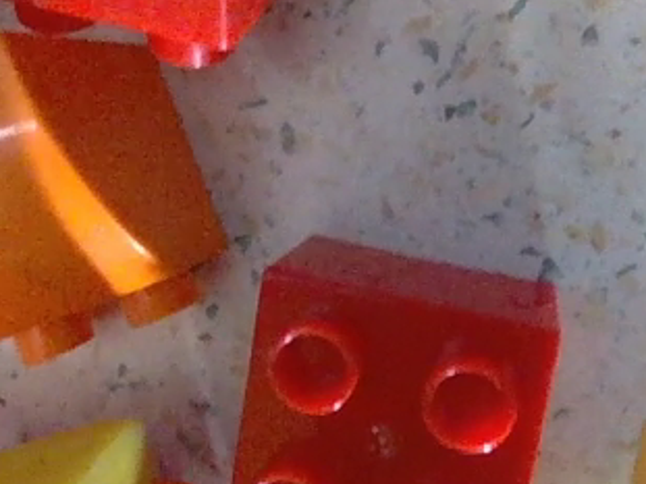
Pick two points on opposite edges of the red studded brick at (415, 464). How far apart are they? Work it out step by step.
True span ≈ 3.1 cm
Endpoints: (239, 438), (531, 482)
Span in the image = √((531 − 239)² + (482 − 438)²) = 295 px
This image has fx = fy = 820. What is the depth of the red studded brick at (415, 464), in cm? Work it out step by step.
Depth = focal length × true span ÷ span in the image = 820 × 3.1 ÷ 295 = 8.6 cm
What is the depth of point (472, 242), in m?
0.101
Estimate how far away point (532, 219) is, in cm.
9.9
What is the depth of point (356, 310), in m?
0.084
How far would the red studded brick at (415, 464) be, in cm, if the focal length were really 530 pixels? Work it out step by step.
Depth = focal length × true span ÷ span in the image = 530 × 3.1 ÷ 295 = 5.6 cm
